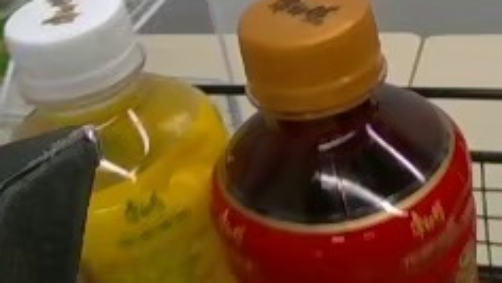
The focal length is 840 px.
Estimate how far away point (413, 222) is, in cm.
18.3
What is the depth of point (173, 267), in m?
0.21
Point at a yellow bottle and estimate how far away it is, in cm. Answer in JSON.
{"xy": [152, 250], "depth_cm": 20.4}
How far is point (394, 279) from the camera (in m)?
0.18
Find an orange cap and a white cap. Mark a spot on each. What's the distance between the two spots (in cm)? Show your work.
Orange cap: at (307, 37), depth ≈ 17.5 cm
White cap: at (71, 39), depth ≈ 19.4 cm
Gap across the image ≈ 5.5 cm
Depth gap = 19.4 - 17.5 = 1.9 cm
Distance = √(gap across the image² + depth gap²) = √(5.5² + 1.9²) = 5.8 cm
